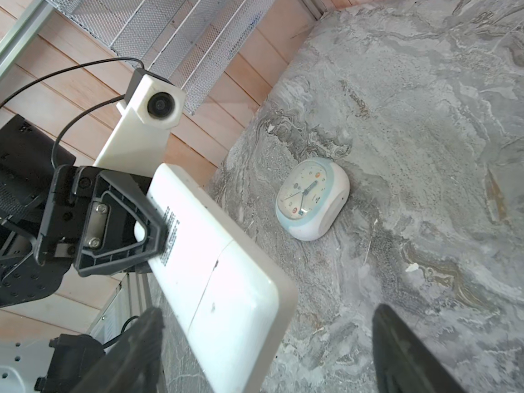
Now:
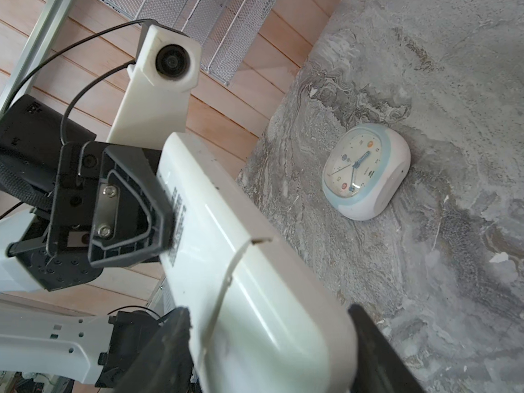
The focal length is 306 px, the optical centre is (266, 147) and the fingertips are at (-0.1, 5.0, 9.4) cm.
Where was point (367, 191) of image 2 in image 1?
[313, 215]
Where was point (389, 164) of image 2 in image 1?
[332, 192]
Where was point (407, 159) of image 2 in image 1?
[347, 188]
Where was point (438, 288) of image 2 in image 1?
[367, 296]
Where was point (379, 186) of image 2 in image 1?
[323, 211]
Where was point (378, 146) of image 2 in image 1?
[323, 177]
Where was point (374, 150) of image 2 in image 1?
[321, 180]
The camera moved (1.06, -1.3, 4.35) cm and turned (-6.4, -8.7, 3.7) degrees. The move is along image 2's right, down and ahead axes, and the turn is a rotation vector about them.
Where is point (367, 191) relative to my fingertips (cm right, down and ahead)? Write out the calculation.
Same point in image 1: (313, 215)
Lens distortion: small, but non-square pixels can throw off triangulation
Depth ~ 31.5 cm
Right of the camera ~ 10.5 cm
Down from the camera ~ 4.3 cm
From the fingertips = (right, down, depth) - fingertips = (10.5, 4.3, 31.5) - (-0.1, 5.0, 9.4) = (10.6, -0.7, 22.1) cm
Between the fingers? no
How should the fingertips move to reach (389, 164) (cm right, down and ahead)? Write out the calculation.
Same point in image 1: (332, 192)
Lens distortion: small, but non-square pixels can throw off triangulation
Depth ~ 31.1 cm
Right of the camera ~ 12.7 cm
Down from the camera ~ 1.6 cm
From the fingertips = (right, down, depth) - fingertips = (12.7, 1.6, 31.1) - (-0.1, 5.0, 9.4) = (12.8, -3.4, 21.7) cm
Between the fingers? no
